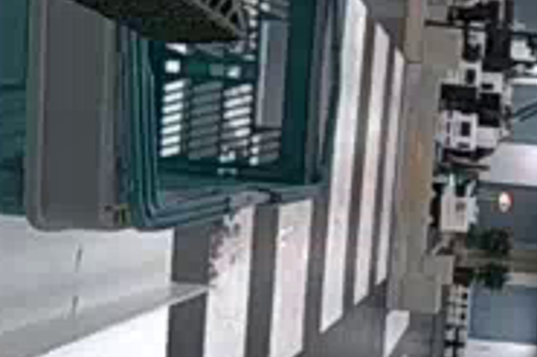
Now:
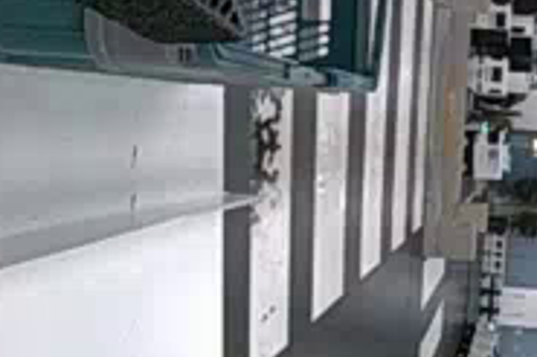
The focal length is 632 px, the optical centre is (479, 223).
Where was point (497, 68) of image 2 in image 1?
[466, 122]
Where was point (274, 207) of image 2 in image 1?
[233, 262]
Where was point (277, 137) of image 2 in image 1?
hidden
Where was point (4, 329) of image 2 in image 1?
out of view
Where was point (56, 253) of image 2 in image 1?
out of view
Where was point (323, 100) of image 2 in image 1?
hidden
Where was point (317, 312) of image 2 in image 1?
out of view
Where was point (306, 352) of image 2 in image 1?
out of view
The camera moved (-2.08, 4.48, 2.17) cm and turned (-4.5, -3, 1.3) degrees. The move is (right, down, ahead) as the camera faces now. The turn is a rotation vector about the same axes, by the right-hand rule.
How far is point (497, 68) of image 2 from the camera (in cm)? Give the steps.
In image 1: (466, 122)
Lens distortion: small
With the camera's turn undone = (466, 122) rotated by (4.5, 3, -1.3) degrees = (496, 70)
Shift in y = 70 − 68 = 2 px, too small to triangulate
Estimated depth ≈ 920.6 cm
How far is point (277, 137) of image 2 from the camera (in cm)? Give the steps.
In image 1: hidden, so can't triangulate
Estimated depth ≈ 261.9 cm
